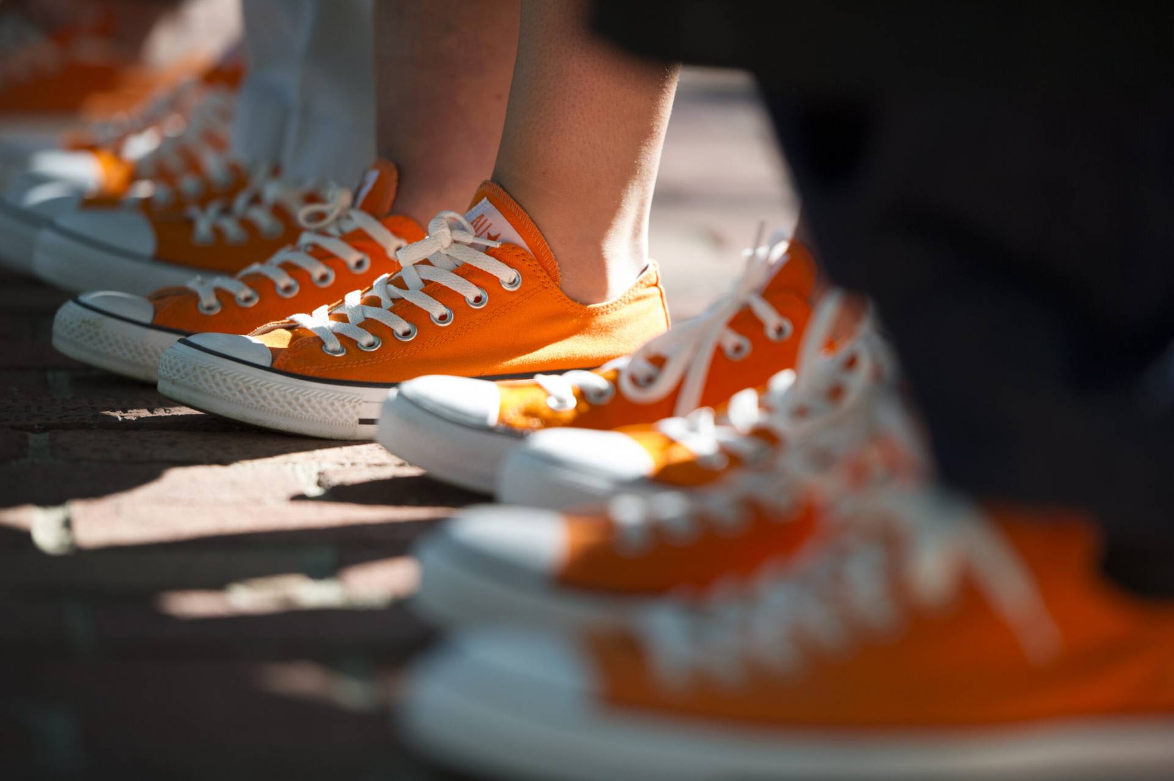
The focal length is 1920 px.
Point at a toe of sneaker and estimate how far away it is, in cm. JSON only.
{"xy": [456, 398], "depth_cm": 87.5}
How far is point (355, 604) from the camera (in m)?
0.758
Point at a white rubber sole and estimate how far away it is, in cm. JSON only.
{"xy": [269, 395], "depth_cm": 95.3}
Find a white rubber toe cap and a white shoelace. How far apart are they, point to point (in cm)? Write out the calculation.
White rubber toe cap: at (503, 540), depth ≈ 70.2 cm
White shoelace: at (850, 592), depth ≈ 65.6 cm
Gap across the image ≈ 12.1 cm
Depth gap = 70.2 - 65.6 = 4.6 cm
Distance = sqrt(gap across the image^2 + depth gap^2) = sqrt(12.1^2 + 4.6^2) = 12.9 cm
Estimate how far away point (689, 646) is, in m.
0.654
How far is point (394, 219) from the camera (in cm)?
107.7
